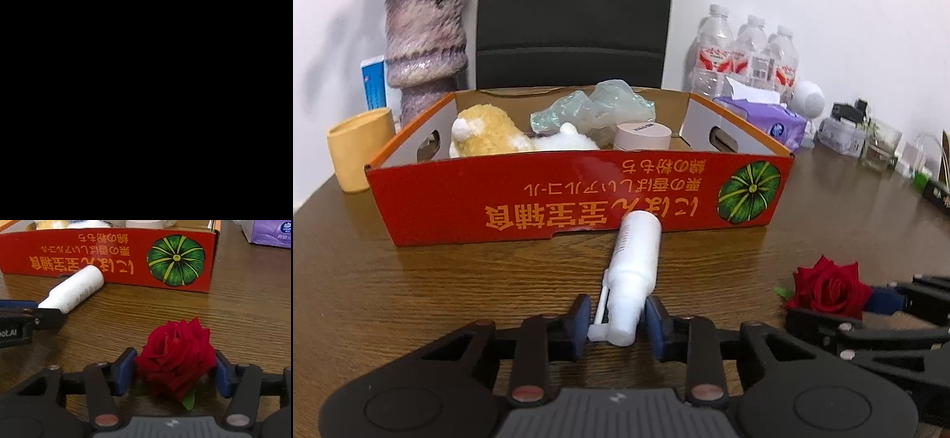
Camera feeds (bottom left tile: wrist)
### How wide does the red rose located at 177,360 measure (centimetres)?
Approximately 4.7 centimetres.

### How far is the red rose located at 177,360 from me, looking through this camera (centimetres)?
Approximately 11.9 centimetres.

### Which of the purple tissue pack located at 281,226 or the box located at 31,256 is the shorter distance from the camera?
The box.

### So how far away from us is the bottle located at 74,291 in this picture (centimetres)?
Approximately 20.9 centimetres.

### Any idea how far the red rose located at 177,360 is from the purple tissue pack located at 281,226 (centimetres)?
Approximately 33.7 centimetres.

